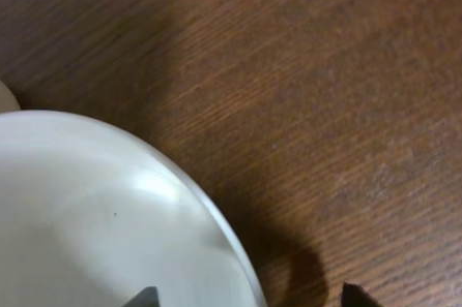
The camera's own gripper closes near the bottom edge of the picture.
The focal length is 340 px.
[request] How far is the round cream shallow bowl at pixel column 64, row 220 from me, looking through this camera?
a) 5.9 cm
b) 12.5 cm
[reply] b
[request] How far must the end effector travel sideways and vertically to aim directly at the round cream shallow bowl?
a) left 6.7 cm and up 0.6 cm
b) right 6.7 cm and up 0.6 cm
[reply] a
